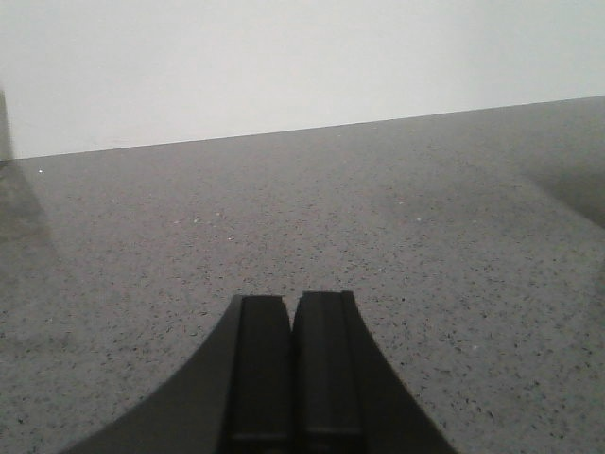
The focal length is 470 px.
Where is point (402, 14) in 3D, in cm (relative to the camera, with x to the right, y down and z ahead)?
(14.9, -25.6, 61.9)

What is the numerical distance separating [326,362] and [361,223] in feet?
1.015

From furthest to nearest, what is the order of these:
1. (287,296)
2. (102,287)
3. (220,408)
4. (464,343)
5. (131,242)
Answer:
1. (131,242)
2. (102,287)
3. (287,296)
4. (464,343)
5. (220,408)

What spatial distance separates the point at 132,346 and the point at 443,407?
0.171 meters

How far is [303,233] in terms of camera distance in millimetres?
382

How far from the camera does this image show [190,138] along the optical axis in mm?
662

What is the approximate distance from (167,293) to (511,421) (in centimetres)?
21.4

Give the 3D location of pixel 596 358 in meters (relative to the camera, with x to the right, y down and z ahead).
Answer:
(0.155, 0.076, 0.237)

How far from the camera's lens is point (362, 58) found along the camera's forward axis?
0.638m

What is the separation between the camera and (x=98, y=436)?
64mm

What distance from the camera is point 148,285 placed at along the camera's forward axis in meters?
0.328

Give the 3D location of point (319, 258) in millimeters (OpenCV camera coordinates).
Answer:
(22, 37, 343)

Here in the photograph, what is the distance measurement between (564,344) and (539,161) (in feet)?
0.949

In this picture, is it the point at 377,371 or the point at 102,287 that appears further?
the point at 102,287

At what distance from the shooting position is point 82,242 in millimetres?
397

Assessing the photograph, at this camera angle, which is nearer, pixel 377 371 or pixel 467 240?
pixel 377 371

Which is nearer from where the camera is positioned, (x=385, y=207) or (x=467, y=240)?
(x=467, y=240)

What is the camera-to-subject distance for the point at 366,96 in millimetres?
660

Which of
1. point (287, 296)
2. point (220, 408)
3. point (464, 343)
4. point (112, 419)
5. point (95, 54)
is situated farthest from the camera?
point (95, 54)

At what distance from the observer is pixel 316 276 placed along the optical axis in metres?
0.322

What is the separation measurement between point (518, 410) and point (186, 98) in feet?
1.803

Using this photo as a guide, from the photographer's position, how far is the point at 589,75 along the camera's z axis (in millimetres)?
670

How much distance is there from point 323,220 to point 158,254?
0.139 meters
